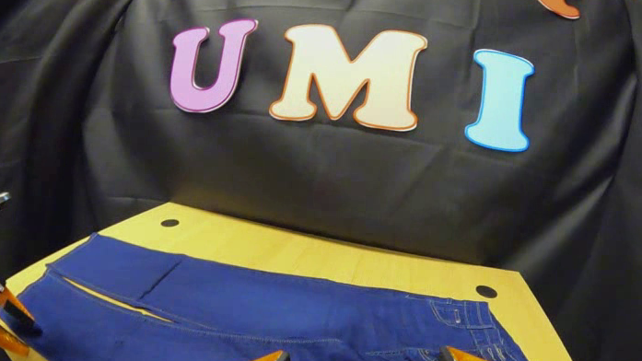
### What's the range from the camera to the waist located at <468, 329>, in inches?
about 14.9 in

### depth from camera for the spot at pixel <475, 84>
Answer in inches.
about 23.6 in

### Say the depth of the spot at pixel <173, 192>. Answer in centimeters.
about 82.7 cm

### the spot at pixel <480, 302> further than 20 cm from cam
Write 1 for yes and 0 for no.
1

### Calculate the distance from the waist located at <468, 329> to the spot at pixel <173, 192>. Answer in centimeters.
about 85.9 cm

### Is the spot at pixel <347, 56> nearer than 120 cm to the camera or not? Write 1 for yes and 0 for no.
1

